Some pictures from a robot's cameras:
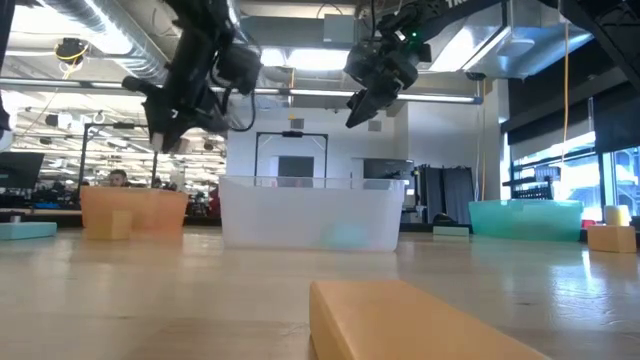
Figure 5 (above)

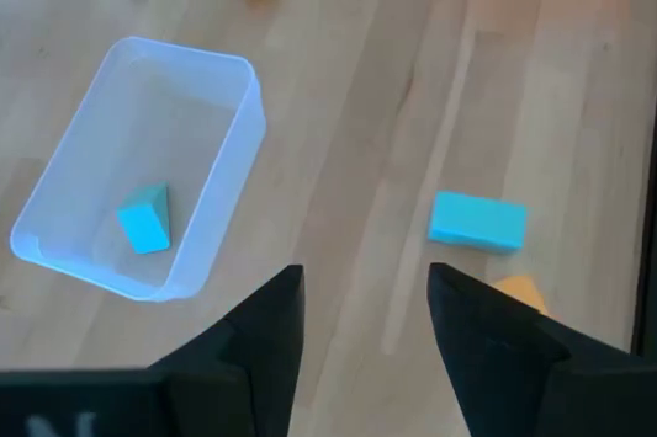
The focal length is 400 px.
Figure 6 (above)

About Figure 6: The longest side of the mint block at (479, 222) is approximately 6.4 cm.
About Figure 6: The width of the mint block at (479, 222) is 3.4 cm.
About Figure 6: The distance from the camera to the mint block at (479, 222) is 27.9 cm.
